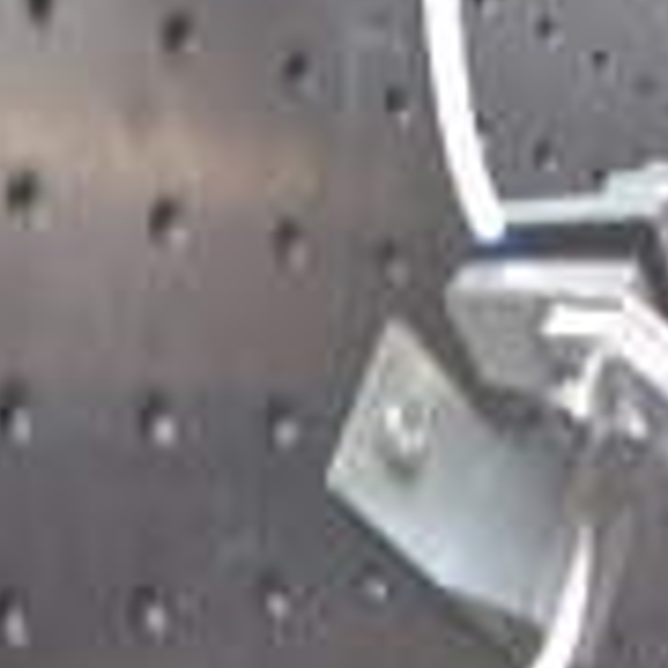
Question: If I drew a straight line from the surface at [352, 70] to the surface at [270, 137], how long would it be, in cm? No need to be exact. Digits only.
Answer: 2

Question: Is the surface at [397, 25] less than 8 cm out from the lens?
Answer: Nope.

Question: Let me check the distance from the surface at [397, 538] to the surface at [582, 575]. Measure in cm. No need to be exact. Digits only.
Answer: 4

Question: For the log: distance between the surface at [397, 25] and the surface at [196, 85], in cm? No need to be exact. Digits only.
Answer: 5

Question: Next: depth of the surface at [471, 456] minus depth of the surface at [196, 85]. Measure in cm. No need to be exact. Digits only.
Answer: 4

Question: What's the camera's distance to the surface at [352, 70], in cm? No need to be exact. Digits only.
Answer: 15

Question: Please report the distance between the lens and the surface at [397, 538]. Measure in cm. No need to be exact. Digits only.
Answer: 15

